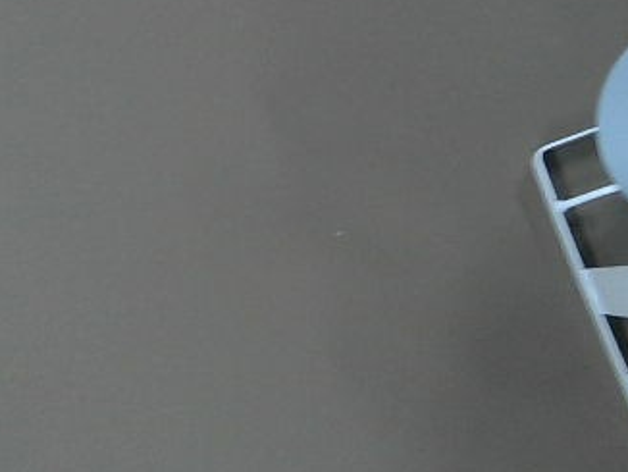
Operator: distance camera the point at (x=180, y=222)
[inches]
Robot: 16.2 in
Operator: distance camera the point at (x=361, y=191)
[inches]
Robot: 16.0 in
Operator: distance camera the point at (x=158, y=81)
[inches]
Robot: 16.4 in
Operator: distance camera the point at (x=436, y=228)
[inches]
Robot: 15.9 in
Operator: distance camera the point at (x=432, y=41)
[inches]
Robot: 16.1 in
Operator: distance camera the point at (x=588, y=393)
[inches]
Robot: 15.5 in
